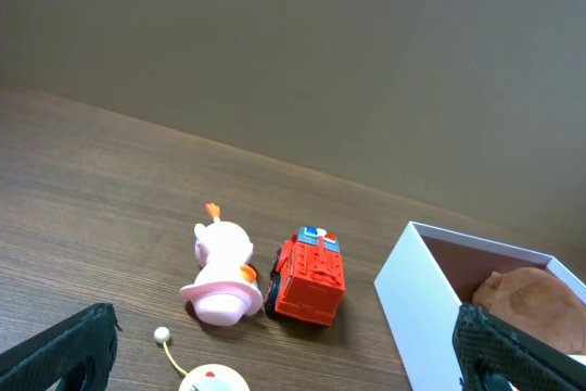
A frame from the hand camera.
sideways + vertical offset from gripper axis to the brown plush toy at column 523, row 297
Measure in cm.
Right 23.6 cm / down 17.1 cm
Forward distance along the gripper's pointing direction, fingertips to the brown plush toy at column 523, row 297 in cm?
19.8 cm
